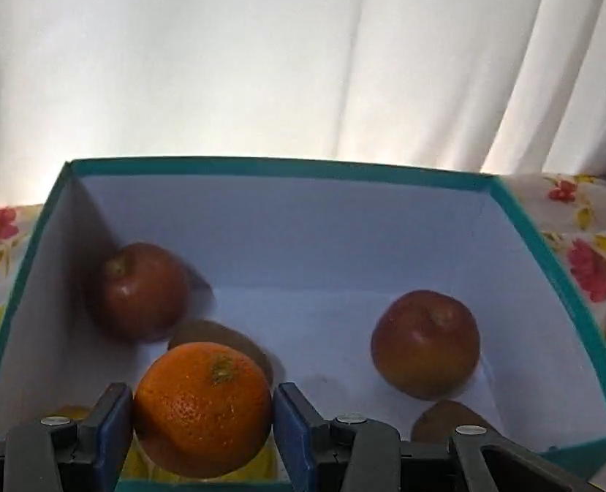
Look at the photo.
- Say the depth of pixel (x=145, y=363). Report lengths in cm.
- 32.9 centimeters
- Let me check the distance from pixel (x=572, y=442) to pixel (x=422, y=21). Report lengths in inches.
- 13.5 inches
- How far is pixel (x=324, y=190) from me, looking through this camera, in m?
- 0.350 meters
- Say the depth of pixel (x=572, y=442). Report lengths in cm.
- 25.7 centimeters
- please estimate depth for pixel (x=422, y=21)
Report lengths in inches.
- 17.1 inches
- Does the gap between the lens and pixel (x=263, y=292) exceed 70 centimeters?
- no
